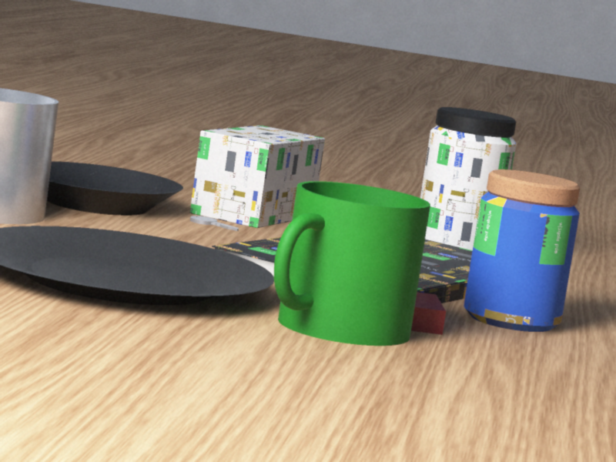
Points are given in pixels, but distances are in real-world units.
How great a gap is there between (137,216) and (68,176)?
0.102m

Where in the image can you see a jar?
(463, 169)

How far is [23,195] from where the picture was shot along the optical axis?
1.467 m

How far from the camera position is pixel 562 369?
123.5 centimetres

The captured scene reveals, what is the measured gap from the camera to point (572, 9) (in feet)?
13.626

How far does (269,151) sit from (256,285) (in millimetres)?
327

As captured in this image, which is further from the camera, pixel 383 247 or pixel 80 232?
pixel 80 232

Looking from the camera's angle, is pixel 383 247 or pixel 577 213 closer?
pixel 383 247

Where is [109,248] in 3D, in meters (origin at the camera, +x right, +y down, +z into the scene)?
(-0.144, 0.013, 1.377)

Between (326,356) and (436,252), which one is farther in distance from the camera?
(436,252)

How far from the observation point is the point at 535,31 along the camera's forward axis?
417.2 centimetres

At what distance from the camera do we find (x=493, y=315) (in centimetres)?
133.7

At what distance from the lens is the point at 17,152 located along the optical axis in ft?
4.775

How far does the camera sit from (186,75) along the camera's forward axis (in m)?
2.894

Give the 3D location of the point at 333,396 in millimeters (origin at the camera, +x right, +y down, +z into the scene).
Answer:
(15, 94, 1081)

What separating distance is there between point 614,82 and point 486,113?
8.568 ft

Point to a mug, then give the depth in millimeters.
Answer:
(351, 263), 1212 millimeters

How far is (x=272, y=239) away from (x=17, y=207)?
0.199m

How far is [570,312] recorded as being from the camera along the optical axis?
143.8cm
